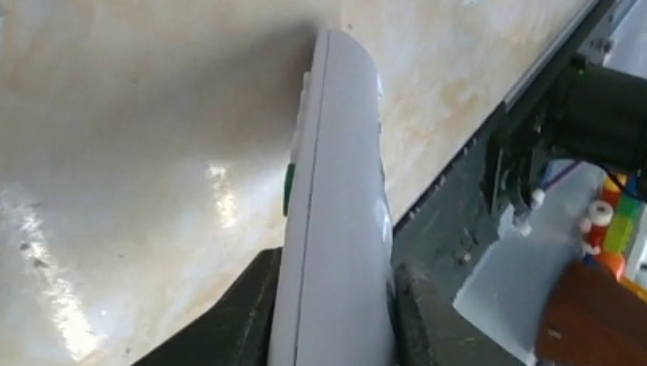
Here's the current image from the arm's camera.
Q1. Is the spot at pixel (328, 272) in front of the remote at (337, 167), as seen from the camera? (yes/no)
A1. Yes.

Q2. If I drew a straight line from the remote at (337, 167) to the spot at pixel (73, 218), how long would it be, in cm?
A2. 5.9 centimetres.

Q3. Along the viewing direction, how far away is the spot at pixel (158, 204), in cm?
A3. 17.2 centimetres.

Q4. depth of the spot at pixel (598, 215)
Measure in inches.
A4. 31.6 inches.

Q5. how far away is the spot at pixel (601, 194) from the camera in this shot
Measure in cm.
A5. 83.2 centimetres.

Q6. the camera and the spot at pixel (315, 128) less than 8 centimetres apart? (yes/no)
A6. No.

